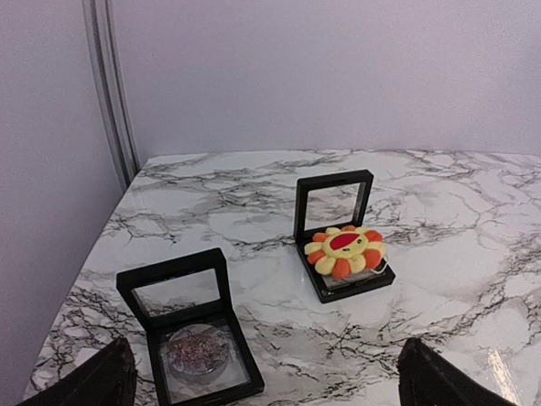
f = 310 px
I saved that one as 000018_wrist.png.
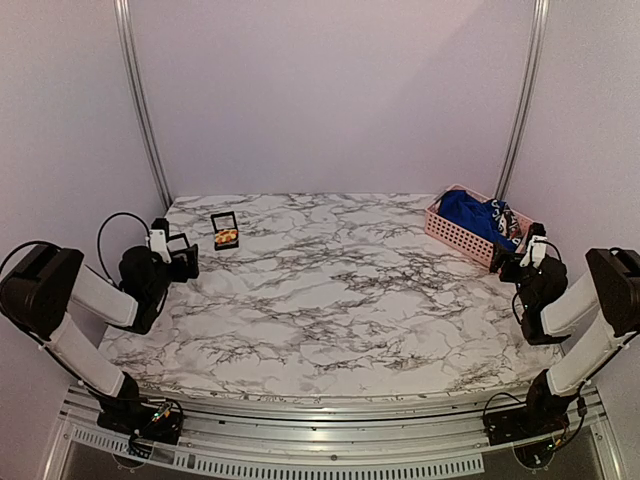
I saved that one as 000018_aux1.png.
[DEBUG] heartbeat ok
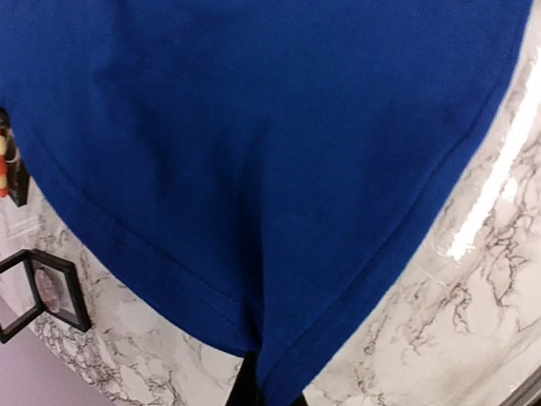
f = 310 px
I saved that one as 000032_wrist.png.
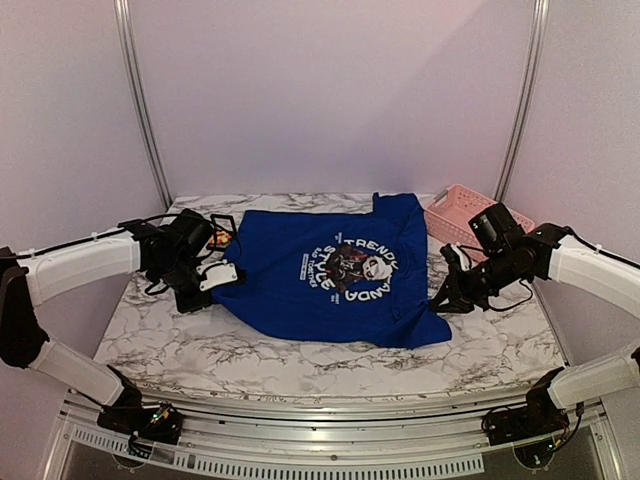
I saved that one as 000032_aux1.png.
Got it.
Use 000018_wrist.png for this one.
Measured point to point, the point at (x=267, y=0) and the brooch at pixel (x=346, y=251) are 32.8cm apart.
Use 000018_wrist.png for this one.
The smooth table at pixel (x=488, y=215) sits 32.7cm from the camera.
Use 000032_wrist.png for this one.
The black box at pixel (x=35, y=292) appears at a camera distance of 24.5cm.
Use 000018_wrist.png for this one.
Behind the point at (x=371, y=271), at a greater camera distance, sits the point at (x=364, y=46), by 13.7cm.
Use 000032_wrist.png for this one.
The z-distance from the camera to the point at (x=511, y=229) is 12.3cm.
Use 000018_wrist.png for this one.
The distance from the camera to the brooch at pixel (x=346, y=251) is 24.9cm.
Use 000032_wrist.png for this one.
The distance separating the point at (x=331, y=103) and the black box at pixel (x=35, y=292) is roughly 31.8cm.
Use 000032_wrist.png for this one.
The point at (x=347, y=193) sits 13.1cm from the camera.
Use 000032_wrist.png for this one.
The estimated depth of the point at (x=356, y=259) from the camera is 13.2cm.
